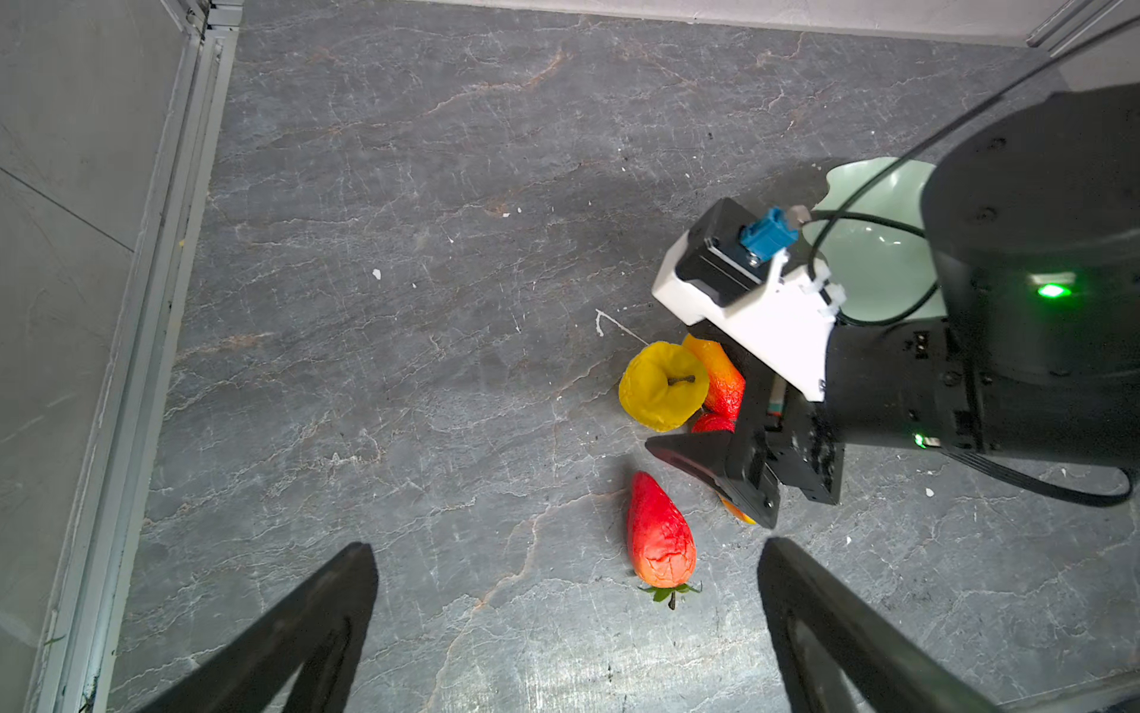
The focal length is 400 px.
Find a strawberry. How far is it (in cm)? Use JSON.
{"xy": [659, 536], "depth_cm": 27.8}
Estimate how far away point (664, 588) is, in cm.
28.2
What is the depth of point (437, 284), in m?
0.357
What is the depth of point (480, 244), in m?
0.374
